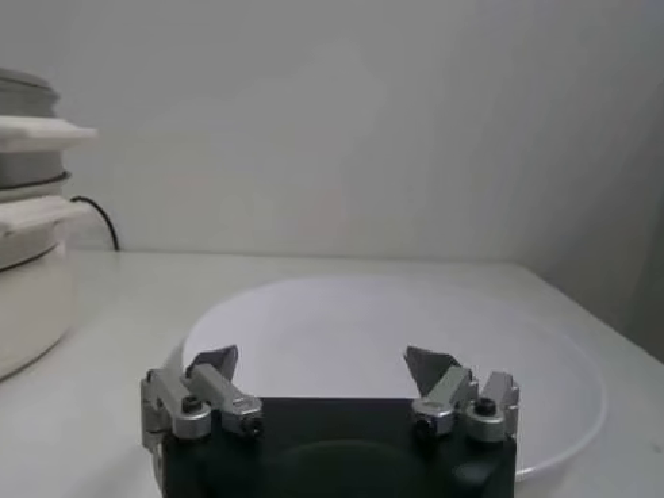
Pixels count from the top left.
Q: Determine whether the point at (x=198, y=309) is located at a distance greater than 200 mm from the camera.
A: yes
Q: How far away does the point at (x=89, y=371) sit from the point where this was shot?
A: 349 mm
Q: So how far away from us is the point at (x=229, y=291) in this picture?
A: 538 mm
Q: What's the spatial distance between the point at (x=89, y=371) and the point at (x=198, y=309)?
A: 146 mm
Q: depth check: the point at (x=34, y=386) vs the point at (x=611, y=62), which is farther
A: the point at (x=611, y=62)
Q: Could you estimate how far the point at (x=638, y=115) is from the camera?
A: 659 mm
